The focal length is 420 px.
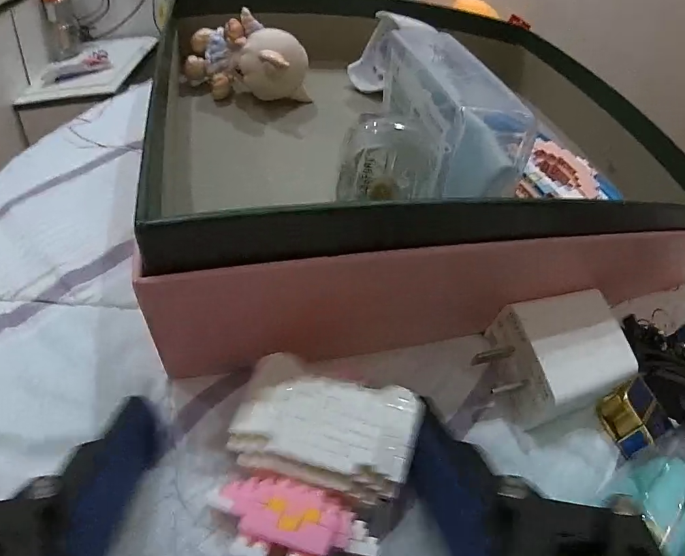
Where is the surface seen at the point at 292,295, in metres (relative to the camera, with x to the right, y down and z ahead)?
(-0.012, 0.004, 0.097)

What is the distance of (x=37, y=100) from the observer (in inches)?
29.34

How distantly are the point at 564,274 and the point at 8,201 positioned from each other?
231 millimetres

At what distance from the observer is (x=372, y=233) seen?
92 mm

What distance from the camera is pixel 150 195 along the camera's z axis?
8.6 cm

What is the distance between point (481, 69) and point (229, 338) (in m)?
0.14

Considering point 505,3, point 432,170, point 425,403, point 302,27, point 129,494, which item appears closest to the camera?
point 129,494

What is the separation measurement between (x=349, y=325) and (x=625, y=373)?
0.337 feet

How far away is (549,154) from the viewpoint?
0.18m

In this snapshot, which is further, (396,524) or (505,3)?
(505,3)

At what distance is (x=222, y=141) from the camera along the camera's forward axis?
0.19 metres

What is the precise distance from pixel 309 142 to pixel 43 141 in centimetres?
14.9

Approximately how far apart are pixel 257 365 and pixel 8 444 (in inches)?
3.16

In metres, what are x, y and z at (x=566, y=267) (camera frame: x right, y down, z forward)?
(0.075, -0.004, 0.125)

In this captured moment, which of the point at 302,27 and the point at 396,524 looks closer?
the point at 396,524

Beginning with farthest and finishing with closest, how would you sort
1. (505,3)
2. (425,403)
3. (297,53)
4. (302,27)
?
(505,3) → (302,27) → (297,53) → (425,403)

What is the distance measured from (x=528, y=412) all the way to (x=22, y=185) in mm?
232

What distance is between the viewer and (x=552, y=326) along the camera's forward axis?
128mm

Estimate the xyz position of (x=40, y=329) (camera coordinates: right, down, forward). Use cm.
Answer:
(-9.9, 1.7, 11.1)

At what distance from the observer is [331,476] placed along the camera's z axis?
0.08 metres

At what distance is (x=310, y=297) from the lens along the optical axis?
0.327 ft

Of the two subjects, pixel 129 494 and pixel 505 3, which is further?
pixel 505 3

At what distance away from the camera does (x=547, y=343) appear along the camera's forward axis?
0.12m
